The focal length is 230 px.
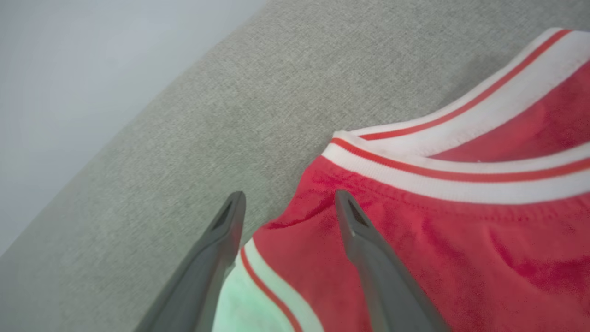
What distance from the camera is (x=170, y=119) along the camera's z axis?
19.5 centimetres

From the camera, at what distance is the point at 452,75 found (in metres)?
0.145

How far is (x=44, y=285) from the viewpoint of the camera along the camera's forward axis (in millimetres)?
186

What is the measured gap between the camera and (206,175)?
0.169 m

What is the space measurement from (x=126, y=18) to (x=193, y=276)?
259 mm

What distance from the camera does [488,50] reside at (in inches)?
5.68

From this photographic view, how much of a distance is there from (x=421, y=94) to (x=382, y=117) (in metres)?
0.030

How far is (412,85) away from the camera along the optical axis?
0.490 ft

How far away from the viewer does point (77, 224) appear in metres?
0.192

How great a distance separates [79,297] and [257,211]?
6.63 inches

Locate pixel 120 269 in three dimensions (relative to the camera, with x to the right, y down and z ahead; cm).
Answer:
(-13.1, 8.4, 16.7)

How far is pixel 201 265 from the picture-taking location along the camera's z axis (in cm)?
6.6

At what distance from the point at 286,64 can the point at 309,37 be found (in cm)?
3.1

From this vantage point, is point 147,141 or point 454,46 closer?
point 454,46

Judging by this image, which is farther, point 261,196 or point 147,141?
point 147,141

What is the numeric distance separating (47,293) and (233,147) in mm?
212

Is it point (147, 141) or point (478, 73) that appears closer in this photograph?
point (478, 73)

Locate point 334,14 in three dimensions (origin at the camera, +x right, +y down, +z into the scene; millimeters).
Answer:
(35, -123, 190)

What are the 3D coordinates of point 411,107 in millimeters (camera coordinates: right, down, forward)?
(76, -33, 144)

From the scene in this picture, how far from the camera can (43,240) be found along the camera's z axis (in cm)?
20.1

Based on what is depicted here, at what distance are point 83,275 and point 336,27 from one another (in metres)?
0.288
